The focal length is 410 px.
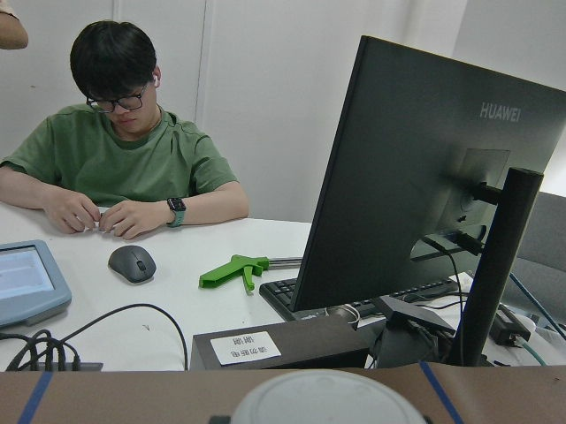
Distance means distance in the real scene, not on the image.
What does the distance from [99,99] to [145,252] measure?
17.24 inches

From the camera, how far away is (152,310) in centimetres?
67.1

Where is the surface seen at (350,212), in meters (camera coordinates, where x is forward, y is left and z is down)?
(0.464, -0.076, 0.002)

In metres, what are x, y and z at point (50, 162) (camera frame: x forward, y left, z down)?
(1.054, 0.602, -0.123)

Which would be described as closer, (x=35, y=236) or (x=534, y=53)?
(x=35, y=236)

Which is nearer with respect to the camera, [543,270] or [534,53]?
[543,270]

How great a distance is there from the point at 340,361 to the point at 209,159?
2.503 feet

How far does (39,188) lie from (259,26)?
152.4 cm

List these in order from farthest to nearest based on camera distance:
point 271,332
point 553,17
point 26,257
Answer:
point 553,17 > point 26,257 > point 271,332

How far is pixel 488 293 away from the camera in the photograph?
21.96 inches

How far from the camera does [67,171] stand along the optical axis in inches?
41.75

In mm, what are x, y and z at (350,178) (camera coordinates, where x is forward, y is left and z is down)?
(441, -72, -34)

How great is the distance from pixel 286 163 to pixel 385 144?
1.940 meters

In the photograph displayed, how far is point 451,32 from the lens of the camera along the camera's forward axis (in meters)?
1.642

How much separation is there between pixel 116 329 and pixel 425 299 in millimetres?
585

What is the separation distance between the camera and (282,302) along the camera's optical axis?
2.371 feet

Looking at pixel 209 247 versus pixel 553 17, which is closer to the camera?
pixel 209 247

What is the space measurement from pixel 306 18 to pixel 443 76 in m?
1.871

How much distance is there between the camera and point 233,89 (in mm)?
2162

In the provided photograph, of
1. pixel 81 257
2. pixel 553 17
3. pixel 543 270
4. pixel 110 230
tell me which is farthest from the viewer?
pixel 553 17

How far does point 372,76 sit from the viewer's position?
39.6cm

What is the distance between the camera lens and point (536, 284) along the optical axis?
4.677 ft

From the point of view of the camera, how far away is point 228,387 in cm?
40.5
